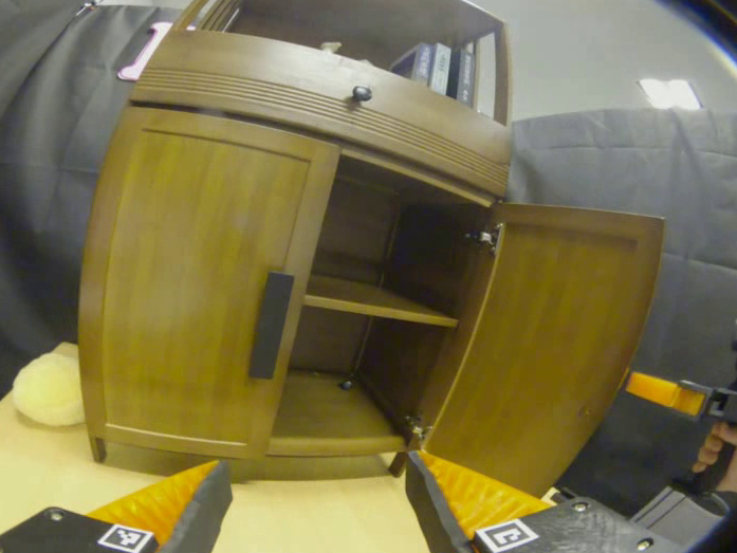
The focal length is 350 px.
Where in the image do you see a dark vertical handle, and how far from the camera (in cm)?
(271, 325), 40.1 cm

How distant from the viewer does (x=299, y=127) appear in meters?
0.392

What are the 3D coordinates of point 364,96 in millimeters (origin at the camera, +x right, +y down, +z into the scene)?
(4, -278, 403)

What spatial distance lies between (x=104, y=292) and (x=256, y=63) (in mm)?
393

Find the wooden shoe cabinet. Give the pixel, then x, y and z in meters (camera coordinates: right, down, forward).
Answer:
(316, 99), at (-0.058, -0.268, 0.391)

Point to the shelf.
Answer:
[380,300]

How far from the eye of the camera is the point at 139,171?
314 millimetres

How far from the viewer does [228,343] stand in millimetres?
401

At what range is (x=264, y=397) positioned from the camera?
437 millimetres

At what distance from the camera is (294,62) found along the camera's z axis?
1.216 ft

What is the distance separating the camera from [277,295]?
0.399m

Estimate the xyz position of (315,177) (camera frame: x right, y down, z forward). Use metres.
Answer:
(-0.063, -0.144, 0.408)

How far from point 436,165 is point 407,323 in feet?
1.258

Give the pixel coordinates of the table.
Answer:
[295, 544]

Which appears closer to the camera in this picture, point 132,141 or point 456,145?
point 132,141

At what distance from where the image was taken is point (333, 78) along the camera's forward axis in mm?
396

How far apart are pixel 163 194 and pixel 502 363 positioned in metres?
0.548

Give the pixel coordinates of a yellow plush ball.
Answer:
(50,390)

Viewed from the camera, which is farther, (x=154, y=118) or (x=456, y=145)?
(x=456, y=145)

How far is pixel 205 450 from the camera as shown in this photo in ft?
1.359

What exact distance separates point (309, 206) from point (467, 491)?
1.250 ft
